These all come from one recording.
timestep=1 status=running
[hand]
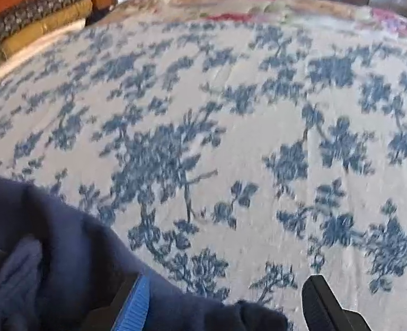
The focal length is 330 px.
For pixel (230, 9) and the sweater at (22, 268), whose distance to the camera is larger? pixel (230, 9)
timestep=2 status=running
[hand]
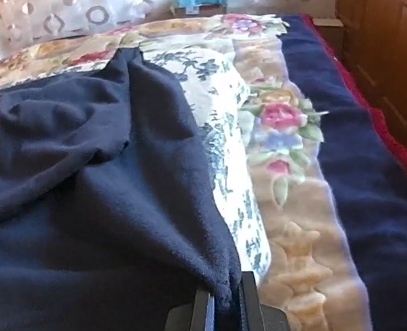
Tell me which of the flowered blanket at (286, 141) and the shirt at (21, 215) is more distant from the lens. flowered blanket
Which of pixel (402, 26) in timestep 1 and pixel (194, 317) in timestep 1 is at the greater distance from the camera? pixel (402, 26) in timestep 1
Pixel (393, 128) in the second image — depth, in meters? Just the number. 1.401
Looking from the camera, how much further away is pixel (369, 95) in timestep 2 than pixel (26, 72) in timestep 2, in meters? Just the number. 0.439
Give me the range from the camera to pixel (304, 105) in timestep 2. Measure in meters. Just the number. 0.768
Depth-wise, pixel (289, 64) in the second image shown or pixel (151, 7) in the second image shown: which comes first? pixel (289, 64) in the second image shown
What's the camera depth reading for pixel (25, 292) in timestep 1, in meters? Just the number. 0.145
